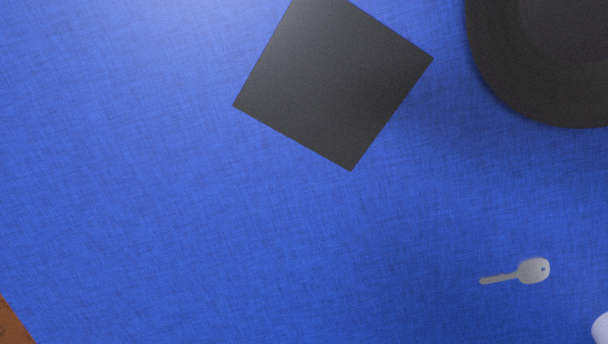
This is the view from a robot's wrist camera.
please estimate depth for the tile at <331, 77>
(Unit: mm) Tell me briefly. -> The z-distance from the camera to the tile at <331, 77> is 339 mm.
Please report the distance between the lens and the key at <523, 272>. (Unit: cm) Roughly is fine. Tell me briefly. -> Seen from the camera, the key at <523, 272> lies at a depth of 42 cm.
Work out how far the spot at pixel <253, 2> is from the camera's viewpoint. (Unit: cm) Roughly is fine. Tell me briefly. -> The distance from the camera to the spot at pixel <253, 2> is 32 cm.
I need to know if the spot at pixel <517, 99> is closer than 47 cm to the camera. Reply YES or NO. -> YES.
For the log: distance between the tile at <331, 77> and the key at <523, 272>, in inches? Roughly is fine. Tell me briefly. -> The distance of the tile at <331, 77> from the key at <523, 272> is about 10 in.
